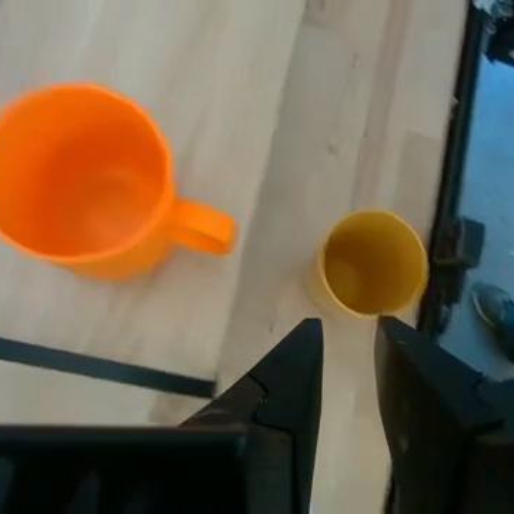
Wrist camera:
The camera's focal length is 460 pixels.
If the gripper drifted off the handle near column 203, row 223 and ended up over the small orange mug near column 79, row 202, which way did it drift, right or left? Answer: left
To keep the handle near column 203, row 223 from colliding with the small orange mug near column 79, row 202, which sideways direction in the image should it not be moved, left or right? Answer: left
